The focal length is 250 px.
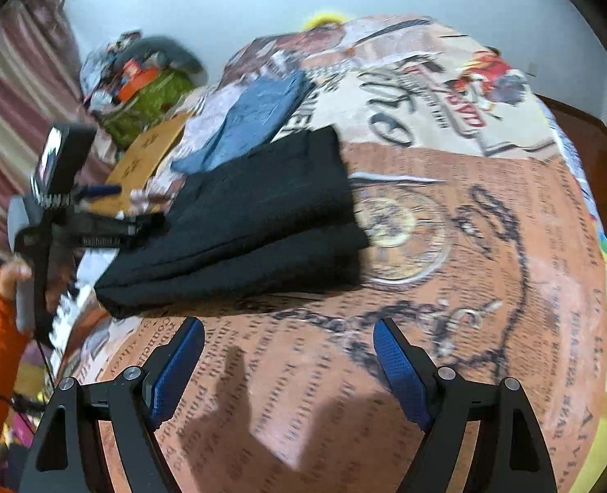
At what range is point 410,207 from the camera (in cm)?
21.4

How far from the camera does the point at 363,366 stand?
0.391ft

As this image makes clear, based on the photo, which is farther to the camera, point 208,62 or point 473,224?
point 208,62

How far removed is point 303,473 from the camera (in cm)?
8.0

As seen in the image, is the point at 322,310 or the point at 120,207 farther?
the point at 120,207

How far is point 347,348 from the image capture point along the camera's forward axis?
128 mm

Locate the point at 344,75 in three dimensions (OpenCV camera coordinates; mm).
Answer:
(80, -320, 390)

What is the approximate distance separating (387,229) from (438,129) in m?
0.19

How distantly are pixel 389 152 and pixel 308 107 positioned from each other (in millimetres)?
148

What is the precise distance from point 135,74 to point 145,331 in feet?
5.31

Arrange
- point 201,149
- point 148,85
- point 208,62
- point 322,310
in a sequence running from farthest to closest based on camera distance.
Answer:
point 208,62
point 148,85
point 201,149
point 322,310

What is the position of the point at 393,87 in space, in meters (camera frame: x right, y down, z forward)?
(0.135, -0.236, 0.303)

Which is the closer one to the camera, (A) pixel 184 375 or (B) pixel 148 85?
(A) pixel 184 375

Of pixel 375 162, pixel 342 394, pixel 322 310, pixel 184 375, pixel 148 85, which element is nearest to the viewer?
pixel 184 375

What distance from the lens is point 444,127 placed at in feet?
0.86

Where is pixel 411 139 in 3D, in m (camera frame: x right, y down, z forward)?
(0.136, -0.134, 0.275)

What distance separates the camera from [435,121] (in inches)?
10.55

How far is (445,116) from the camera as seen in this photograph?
26.7 centimetres

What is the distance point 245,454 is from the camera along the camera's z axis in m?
0.09

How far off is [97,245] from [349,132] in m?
0.31

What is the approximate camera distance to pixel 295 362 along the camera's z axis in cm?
12.4

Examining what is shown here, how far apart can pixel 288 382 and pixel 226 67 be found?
0.88 metres
